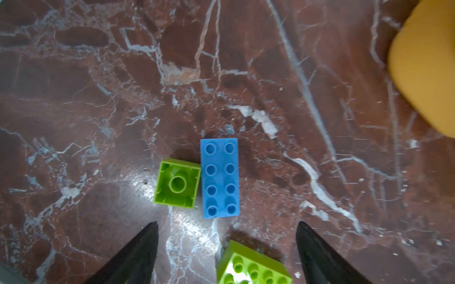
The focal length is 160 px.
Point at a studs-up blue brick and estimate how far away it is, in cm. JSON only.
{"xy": [218, 150], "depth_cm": 13.6}
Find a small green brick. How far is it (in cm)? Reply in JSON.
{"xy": [179, 175], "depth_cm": 12.9}
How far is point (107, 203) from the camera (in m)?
0.143
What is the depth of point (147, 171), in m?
0.146
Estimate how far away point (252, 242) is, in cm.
16.3
